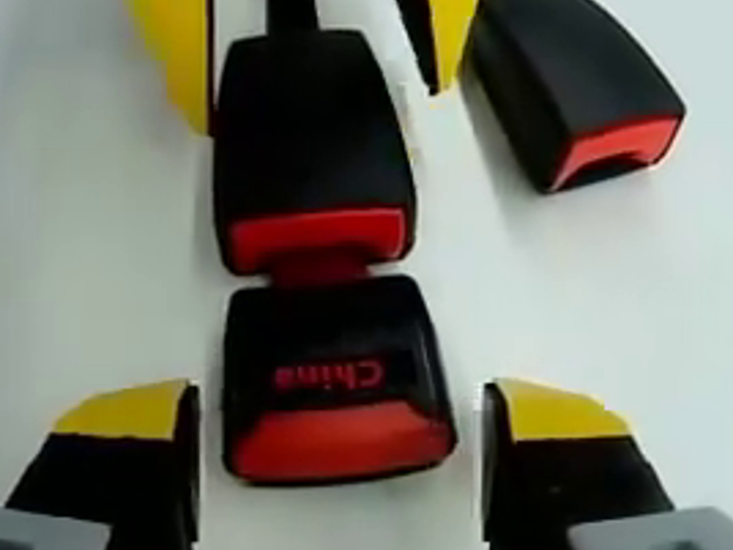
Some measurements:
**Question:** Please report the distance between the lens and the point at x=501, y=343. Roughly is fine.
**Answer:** 6 in

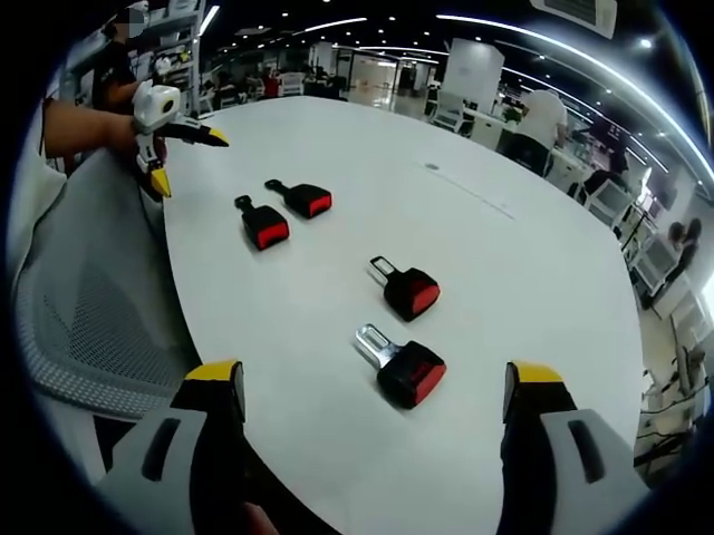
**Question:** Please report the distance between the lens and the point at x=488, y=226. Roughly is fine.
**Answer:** 18 in

